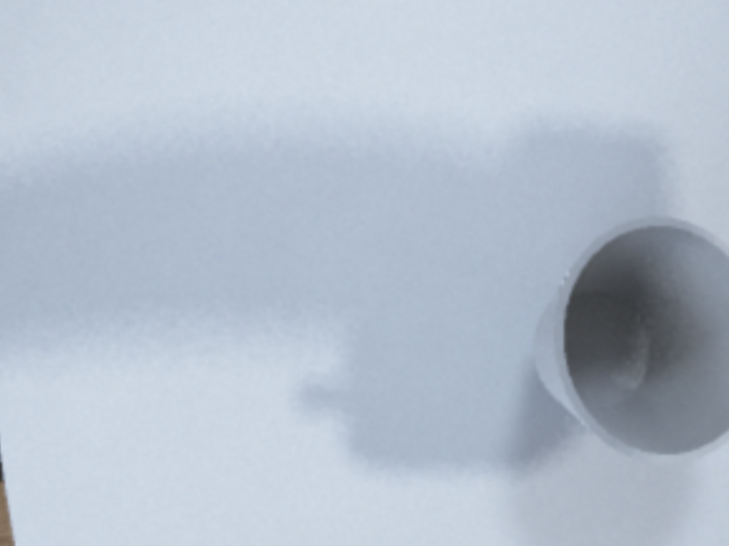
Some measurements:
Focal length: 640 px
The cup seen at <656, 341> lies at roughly 25.6 centimetres from the camera.
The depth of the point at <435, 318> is 27.0 centimetres.
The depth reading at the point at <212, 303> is 27.4 centimetres.
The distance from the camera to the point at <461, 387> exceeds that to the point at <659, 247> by 5.3 centimetres.
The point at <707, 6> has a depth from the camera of 29.3 centimetres.
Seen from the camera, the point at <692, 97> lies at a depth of 28.4 centimetres.
